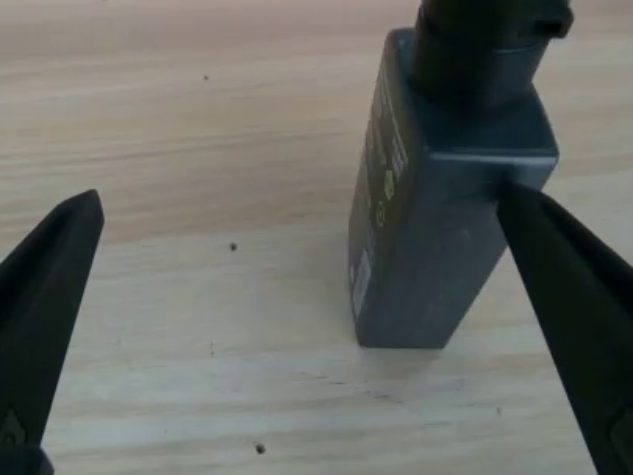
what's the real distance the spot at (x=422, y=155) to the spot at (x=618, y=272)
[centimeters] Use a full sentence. The Euclidean distance from the spot at (x=422, y=155) to the spot at (x=618, y=272) measures 4.9 centimeters.
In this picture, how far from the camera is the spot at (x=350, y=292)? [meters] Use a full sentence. The camera sees the spot at (x=350, y=292) at a depth of 0.214 meters.
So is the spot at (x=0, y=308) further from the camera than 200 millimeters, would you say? No
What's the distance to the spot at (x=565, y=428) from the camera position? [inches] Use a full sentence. The spot at (x=565, y=428) is at a depth of 7.3 inches.
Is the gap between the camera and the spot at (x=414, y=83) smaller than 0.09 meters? No
